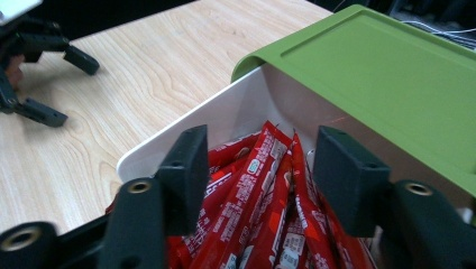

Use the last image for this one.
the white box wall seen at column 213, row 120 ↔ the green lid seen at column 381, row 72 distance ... 11 cm
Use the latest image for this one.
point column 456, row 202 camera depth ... 11 cm
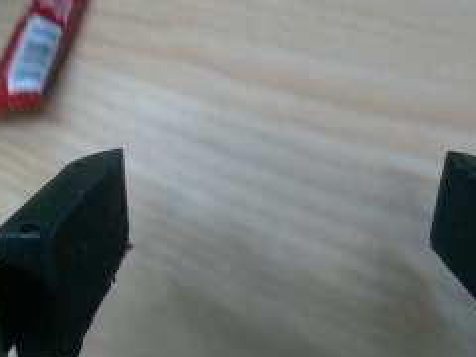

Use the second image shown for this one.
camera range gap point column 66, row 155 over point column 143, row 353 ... 3 cm
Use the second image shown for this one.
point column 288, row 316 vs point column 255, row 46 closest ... Point column 288, row 316
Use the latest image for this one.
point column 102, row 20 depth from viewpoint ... 17 cm
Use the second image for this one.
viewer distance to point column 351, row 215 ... 12 cm
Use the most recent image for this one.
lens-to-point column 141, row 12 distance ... 17 cm
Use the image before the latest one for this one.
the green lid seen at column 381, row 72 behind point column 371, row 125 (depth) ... 3 cm
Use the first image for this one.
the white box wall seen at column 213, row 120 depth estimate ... 17 cm
